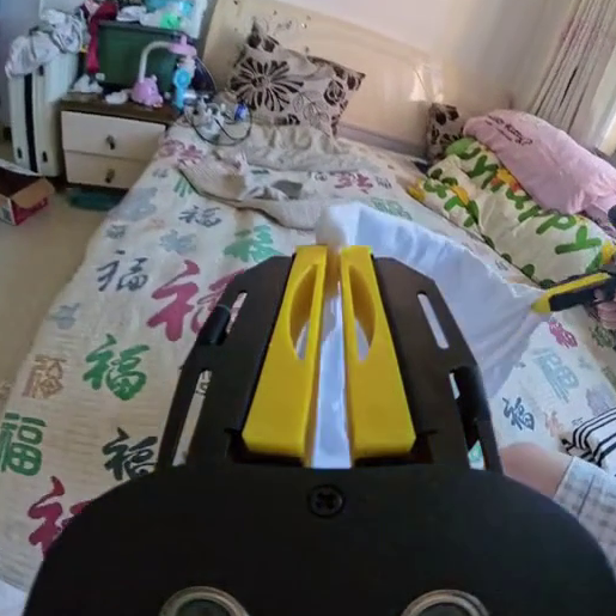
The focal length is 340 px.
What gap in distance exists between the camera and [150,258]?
0.647 metres

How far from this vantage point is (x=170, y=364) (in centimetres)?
49.8

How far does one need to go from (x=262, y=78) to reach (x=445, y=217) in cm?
97.3

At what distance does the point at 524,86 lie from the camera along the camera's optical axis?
1.482m

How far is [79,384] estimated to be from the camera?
43.0 centimetres

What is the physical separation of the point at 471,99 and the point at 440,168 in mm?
854

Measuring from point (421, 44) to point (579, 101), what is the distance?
37.20 inches

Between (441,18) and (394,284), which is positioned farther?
(441,18)

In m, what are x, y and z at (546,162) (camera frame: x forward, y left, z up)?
(1.041, -0.960, 0.545)

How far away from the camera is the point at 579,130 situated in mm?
1182

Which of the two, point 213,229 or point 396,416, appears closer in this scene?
point 396,416

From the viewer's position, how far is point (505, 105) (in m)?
1.688

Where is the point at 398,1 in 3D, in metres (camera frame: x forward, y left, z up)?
(1.237, -0.468, 1.599)

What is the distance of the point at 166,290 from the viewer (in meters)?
0.600

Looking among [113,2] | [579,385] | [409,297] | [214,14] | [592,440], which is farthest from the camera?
[214,14]

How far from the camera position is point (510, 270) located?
3.371ft

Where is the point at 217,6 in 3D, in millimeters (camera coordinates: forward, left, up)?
(1168, 491, 1430)

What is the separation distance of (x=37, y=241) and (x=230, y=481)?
157.1cm

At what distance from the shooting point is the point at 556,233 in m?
0.967

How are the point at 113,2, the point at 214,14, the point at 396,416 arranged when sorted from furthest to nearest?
the point at 214,14
the point at 113,2
the point at 396,416

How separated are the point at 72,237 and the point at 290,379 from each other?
152.9 cm

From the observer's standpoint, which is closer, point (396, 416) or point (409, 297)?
point (396, 416)
